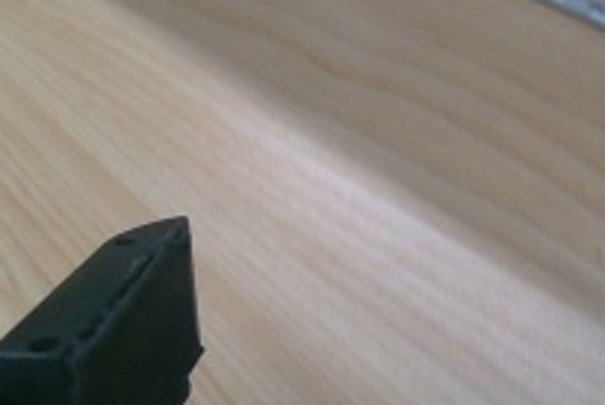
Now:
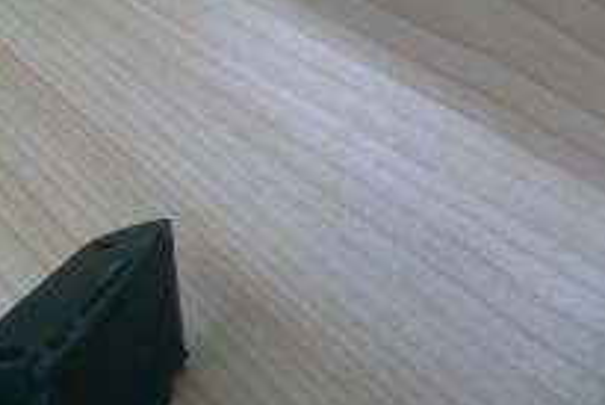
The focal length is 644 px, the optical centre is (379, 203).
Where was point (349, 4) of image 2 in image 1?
[387, 159]
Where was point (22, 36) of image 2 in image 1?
[139, 182]
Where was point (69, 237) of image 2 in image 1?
hidden
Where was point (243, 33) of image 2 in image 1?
[306, 182]
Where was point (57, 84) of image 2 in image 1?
hidden
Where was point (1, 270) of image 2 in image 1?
hidden
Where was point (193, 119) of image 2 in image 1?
[269, 250]
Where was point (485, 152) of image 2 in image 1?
[491, 280]
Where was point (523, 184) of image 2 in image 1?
[519, 307]
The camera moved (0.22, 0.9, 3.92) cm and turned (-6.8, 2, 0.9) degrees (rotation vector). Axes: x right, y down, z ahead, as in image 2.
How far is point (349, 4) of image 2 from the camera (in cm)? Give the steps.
Same point in image 1: (387, 159)
Lens distortion: small
Corrected for the turn = (387, 159) rotated by (6.8, -2, -0.9) degrees = (363, 81)
Shift in y = 81 - 4 = 77 px
Pixels from centre = 81 - 203 = -122 px
Depth = (focal length * move down - pixels from centre * move ahead) / shift = (644 * 0.9 - (-122) * 3.92) / 77 = (579.6 - (-478.24)) / 77 = 1057.84 / 77 = 13.7 cm
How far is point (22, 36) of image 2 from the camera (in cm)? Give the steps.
Same point in image 1: (139, 182)
Lens distortion: small
Corrected for the turn = (139, 182) rotated by (6.8, -2, -0.9) degrees = (109, 108)
Shift in x = 109 - 22 = 87 px
Pixels from centre = 109 - 379 = -270 px
Depth = (focal length * move right - pixels from centre * move ahead) / shift = (644 * 0.22 - (-270) * 3.92) / 87 = (141.68 - (-1058.4)) / 87 = 1200.08 / 87 = 13.8 cm
